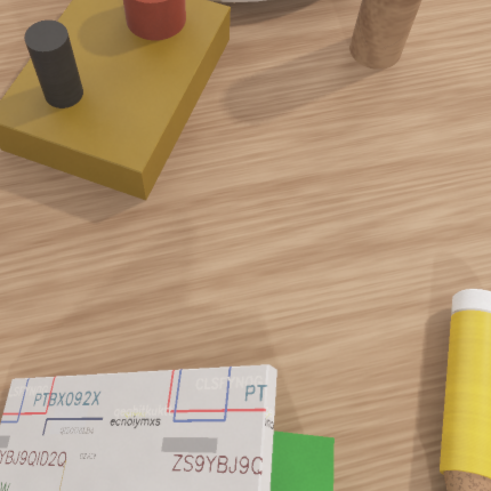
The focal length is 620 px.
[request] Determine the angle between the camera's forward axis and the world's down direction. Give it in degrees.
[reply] 26
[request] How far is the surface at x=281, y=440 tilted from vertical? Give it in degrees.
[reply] 90
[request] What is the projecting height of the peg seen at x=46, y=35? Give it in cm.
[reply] 3
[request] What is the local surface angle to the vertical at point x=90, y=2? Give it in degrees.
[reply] 90
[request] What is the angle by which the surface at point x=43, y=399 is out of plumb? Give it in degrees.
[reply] 59
